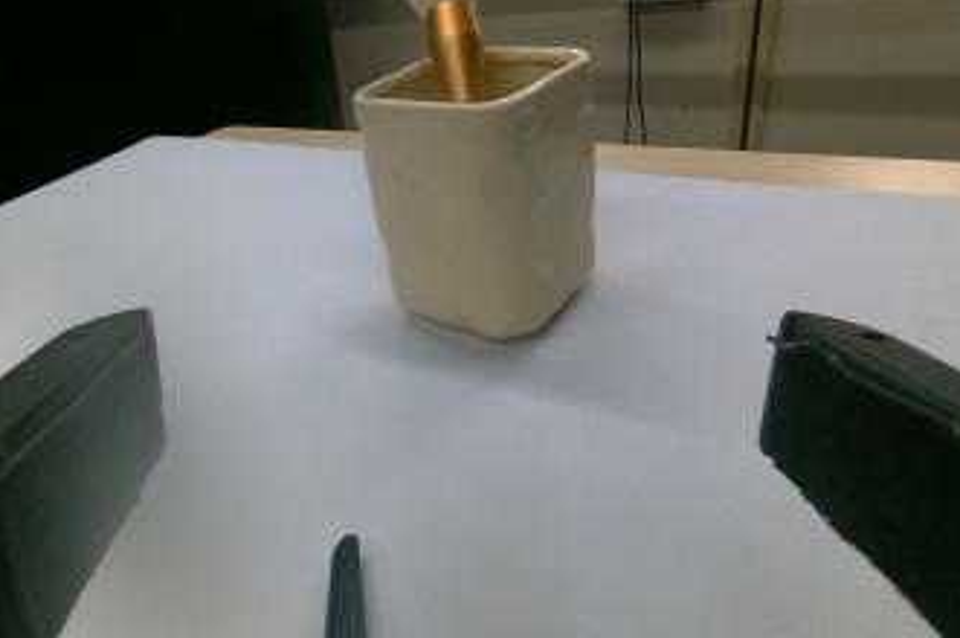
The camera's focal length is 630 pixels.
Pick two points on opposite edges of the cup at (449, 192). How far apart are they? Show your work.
Actual size ≈ 9.6 cm
Edge pixels: (372, 192), (593, 192)
Size in pixels = 593 - 372 = 221 px
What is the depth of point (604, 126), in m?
1.499
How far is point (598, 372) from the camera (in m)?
0.253
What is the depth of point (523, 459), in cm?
22.2
